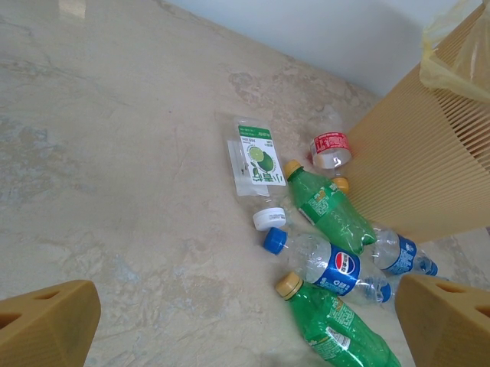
Which way should I slide the picture under the crop box to centre the green bottle @ <331, 326>, right or left?
Answer:
left
Do you disagree or agree: the gripper isn't to the left of the green bottle @ <331, 326> in the wrist camera image.
Answer:
disagree
